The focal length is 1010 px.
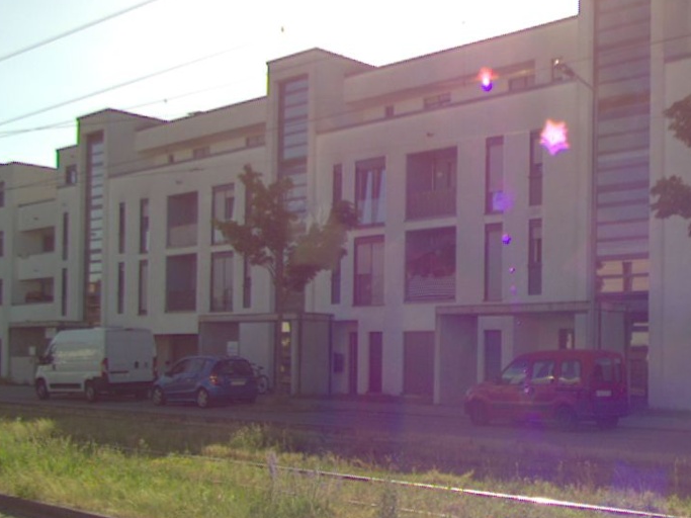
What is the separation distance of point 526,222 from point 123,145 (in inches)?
1056

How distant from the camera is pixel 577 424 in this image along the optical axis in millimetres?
20658

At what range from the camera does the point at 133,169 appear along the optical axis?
52.8 metres

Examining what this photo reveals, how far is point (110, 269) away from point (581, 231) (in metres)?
28.0

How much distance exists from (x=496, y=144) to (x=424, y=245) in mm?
5186

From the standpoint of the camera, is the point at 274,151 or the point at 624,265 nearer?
the point at 624,265

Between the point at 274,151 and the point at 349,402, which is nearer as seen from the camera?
the point at 349,402

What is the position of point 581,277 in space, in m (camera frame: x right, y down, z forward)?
(7.15, 0.52, 29.99)

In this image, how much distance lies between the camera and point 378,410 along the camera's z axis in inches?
1169

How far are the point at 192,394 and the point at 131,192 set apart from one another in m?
20.8

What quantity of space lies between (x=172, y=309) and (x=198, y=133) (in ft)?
26.4

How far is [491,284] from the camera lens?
32969 mm

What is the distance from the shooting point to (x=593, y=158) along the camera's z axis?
30.3 meters

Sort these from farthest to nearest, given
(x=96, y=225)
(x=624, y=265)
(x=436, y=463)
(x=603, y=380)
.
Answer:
(x=96, y=225) → (x=624, y=265) → (x=603, y=380) → (x=436, y=463)

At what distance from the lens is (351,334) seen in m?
39.9

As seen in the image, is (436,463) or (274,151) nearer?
(436,463)

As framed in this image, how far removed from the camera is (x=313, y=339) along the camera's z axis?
3567 cm

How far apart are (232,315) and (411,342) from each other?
34.7ft

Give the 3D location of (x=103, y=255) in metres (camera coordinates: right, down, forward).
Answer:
(-11.45, -0.08, 51.66)

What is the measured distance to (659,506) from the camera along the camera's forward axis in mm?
9637

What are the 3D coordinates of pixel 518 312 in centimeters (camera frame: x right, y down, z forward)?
(483, 141, 2771)

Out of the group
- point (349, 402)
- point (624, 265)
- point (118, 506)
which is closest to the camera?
point (118, 506)

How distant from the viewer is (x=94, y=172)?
54341mm
